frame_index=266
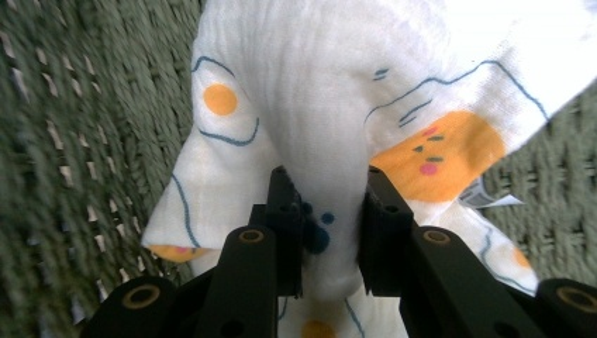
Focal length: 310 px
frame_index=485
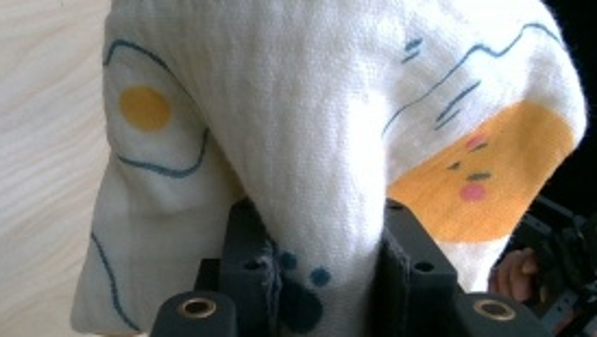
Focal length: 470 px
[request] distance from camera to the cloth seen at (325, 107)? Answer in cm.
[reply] 8.1cm.
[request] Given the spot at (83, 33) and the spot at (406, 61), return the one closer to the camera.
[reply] The spot at (406, 61).
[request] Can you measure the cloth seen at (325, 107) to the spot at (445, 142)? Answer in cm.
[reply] 3.2cm.
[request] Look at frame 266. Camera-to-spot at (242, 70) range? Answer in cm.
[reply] 8.7cm.
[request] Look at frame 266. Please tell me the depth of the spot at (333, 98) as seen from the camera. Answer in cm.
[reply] 8.0cm.
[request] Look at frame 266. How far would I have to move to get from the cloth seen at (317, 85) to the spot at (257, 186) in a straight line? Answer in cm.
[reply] 4.2cm.
